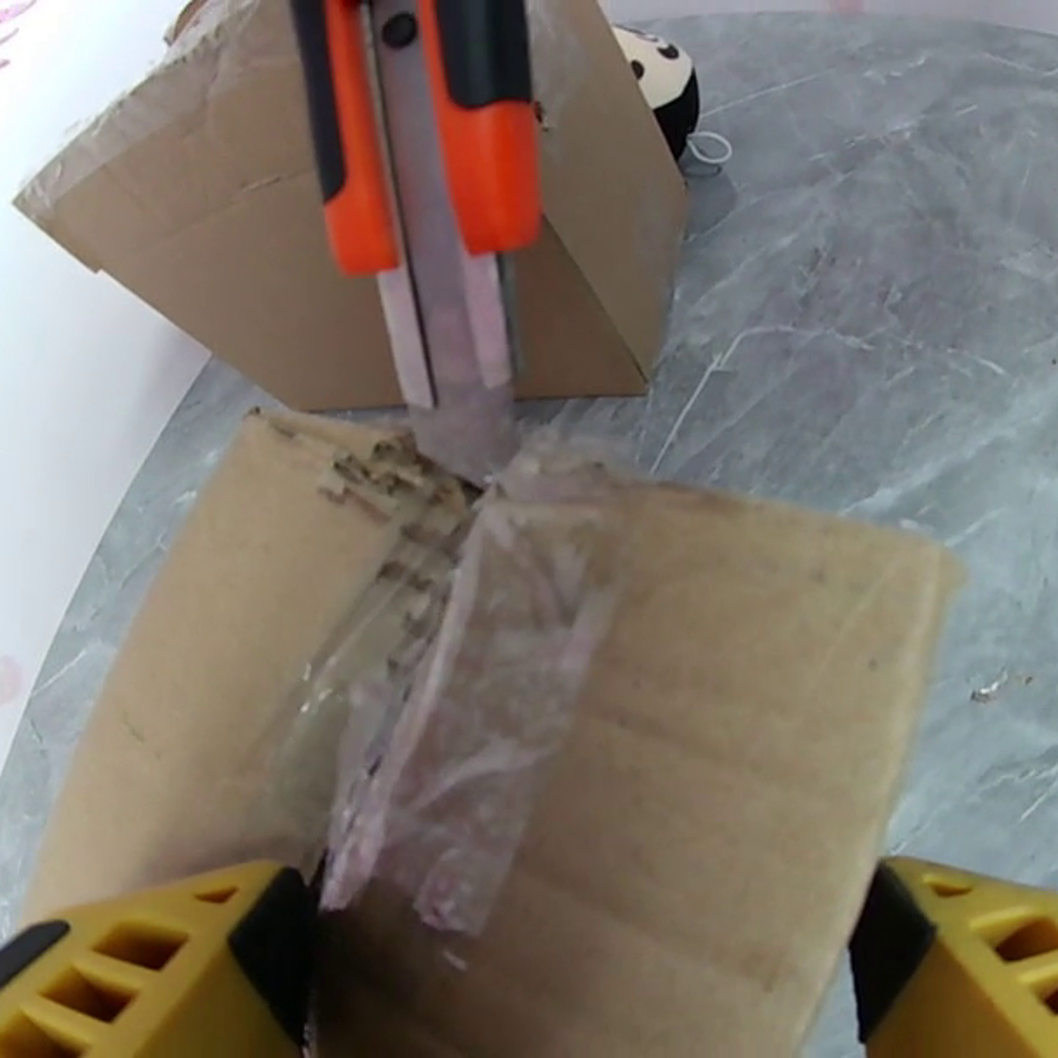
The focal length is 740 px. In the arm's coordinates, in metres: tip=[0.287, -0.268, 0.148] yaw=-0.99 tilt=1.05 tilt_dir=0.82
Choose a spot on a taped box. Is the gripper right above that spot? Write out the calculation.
Taped box: at (641, 698)
Spot straight below the gripper: (604, 904)
Error right in the picture ~ 0.010 m
Error up in the picture ~ 0.024 m
Picture right, in the arm's axes = (cos(yaw), sin(yaw)) = (cos(-0.99), sin(-0.99)) = (0.549, -0.836)
Picture up, in the arm's axes = (-sin(yaw), cos(yaw)) = (0.836, 0.549)
Move = error right * picture right + error up * picture up = 0.010 * (0.549, -0.836) + 0.024 * (0.836, 0.549) = (0.026, 0.005) m
Goal = tip + move = (0.287, -0.268) + (0.026, 0.005) = (0.313, -0.263) m
Length of the move = sqrt(0.026**2 + 0.005**2) = 0.026 m
Lined up (within 0.02 m)? 0.026 >= 0.02, so no
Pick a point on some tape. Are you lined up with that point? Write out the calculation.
Tape: at (465, 698)
Spot straight below the gripper: (604, 904)
Error right in the picture ~ -0.012 m
Error up in the picture ~ 0.026 m
Picture right, in the arm's axes = (cos(yaw), sin(yaw)) = (cos(-0.99), sin(-0.99)) = (0.549, -0.836)
Picture up, in the arm's axes = (-sin(yaw), cos(yaw)) = (0.836, 0.549)
Move = error right * picture right + error up * picture up = -0.012 * (0.549, -0.836) + 0.026 * (0.836, 0.549) = (0.015, 0.024) m
Goal = tip + move = (0.287, -0.268) + (0.015, 0.024) = (0.302, -0.244) m
Length of the move = sqrt(0.015**2 + 0.024**2) = 0.028 m
Lined up (within 0.02 m)? 0.028 >= 0.02, so no
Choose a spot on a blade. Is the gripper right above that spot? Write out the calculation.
Blade: at (465, 376)
Spot straight below the gripper: (604, 904)
Error right in the picture ~ -0.008 m
Error up in the picture ~ 0.068 m
Picture right, in the arm's axes = (cos(yaw), sin(yaw)) = (cos(-0.99), sin(-0.99)) = (0.549, -0.836)
Picture up, in the arm's axes = (-sin(yaw), cos(yaw)) = (0.836, 0.549)
Move = error right * picture right + error up * picture up = -0.008 * (0.549, -0.836) + 0.068 * (0.836, 0.549) = (0.052, 0.044) m
Goal = tip + move = (0.287, -0.268) + (0.052, 0.044) = (0.339, -0.224) m
Length of the move = sqrt(0.052**2 + 0.044**2) = 0.068 m
Lined up (within 0.02 m)? 0.068 >= 0.02, so no
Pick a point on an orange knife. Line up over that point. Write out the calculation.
Orange knife: at (430, 138)
Spot straight below the gripper: (604, 904)
Error right in the picture ~ 0.000 m
Error up in the picture ~ 0.085 m
Picture right, in the arm's axes = (cos(yaw), sin(yaw)) = (cos(-0.99), sin(-0.99)) = (0.549, -0.836)
Picture up, in the arm's axes = (-sin(yaw), cos(yaw)) = (0.836, 0.549)
Move = error right * picture right + error up * picture up = 0.000 * (0.549, -0.836) + 0.085 * (0.836, 0.549) = (0.071, 0.047) m
Goal = tip + move = (0.287, -0.268) + (0.071, 0.047) = (0.358, -0.221) m
Length of the move = sqrt(0.071**2 + 0.047**2) = 0.085 m
Already lined up (within 0.02 m)? 0.085 >= 0.02, so no
